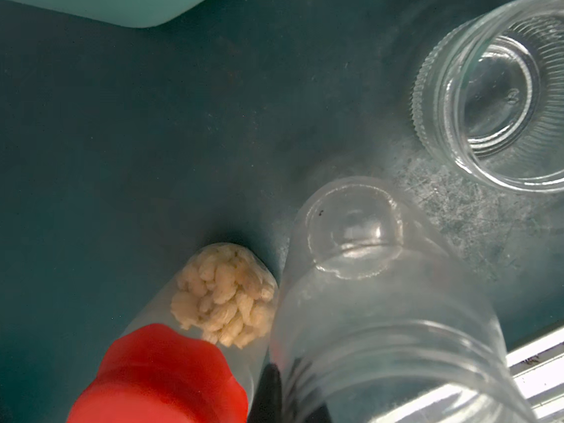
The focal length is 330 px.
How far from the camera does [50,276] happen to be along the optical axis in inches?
10.81

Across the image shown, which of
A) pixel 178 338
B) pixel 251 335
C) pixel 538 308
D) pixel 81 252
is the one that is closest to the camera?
pixel 178 338

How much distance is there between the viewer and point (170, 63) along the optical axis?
21.4 cm

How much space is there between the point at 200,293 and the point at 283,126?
10.9cm

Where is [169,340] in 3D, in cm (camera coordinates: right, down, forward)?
(-4.7, 5.0, 14.2)

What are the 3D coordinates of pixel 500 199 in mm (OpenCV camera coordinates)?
(140, -8, 211)

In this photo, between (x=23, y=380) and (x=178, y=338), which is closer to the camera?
(x=178, y=338)

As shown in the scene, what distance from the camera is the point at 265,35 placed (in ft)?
0.662

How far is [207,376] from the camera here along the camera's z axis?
13.7 cm

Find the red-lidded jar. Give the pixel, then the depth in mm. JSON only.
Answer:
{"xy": [155, 412], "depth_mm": 123}

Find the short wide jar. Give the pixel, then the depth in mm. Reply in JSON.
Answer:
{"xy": [535, 90], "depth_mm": 190}

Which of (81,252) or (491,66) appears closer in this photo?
(491,66)

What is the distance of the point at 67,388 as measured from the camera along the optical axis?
0.307 meters

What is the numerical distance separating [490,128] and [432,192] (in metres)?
0.048

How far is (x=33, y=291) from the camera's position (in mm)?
281

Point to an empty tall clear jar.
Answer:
[381,324]

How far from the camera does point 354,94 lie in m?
0.205

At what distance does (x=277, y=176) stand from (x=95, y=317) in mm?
191

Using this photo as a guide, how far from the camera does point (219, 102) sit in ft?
0.712

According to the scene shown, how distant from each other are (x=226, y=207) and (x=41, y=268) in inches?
6.51

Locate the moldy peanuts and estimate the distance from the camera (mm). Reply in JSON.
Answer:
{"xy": [221, 295], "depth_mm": 190}
